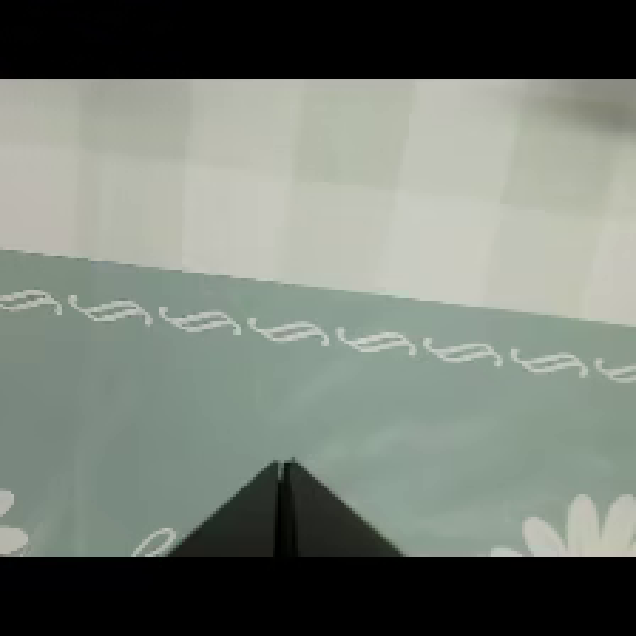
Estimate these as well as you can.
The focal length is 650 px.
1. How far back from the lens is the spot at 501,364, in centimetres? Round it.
It's about 28 cm away.
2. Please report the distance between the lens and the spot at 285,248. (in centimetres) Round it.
Its depth is about 27 cm.
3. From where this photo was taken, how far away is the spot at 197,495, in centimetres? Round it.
The depth is 29 cm.
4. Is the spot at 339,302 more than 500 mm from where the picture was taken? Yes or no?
No.
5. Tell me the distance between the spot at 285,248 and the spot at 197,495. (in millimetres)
Straight line: 117 mm.
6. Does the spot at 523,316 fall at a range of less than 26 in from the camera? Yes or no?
Yes.
